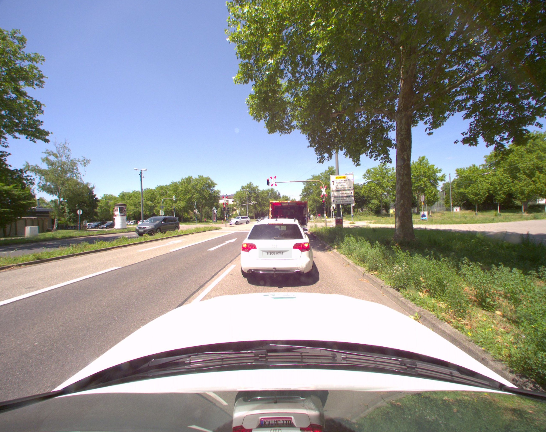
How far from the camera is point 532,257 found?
524 centimetres

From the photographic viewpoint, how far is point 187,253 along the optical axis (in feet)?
28.6

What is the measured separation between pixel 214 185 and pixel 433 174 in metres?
64.6

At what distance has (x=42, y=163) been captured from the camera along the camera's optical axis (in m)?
30.0

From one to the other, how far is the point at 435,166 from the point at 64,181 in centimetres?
7104

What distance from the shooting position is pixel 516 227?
14274 mm

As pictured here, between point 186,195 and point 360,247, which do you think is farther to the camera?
point 186,195

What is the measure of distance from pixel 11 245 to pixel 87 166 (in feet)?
81.7

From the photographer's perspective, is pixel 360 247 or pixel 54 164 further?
pixel 54 164

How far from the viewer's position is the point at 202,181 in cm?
7034

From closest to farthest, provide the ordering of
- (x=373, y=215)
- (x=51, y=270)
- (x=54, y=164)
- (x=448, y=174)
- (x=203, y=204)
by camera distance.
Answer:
(x=51, y=270), (x=54, y=164), (x=448, y=174), (x=373, y=215), (x=203, y=204)

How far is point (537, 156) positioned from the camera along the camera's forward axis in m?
37.8

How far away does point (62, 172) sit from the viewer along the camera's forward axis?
102 ft

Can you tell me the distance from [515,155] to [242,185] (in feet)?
237

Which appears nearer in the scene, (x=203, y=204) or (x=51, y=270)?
(x=51, y=270)

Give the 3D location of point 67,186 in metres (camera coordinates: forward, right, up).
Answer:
(30.23, -29.55, 4.20)

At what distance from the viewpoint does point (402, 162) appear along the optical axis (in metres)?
7.62

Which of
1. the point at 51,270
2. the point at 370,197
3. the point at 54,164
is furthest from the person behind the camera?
the point at 370,197

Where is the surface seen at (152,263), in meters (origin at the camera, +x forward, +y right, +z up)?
(6.88, -3.96, -1.55)

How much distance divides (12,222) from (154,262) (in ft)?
97.5

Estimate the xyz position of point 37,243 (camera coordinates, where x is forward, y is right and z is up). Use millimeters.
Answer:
(14507, -16125, -1825)

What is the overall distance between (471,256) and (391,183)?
1906 inches

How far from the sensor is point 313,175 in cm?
6933
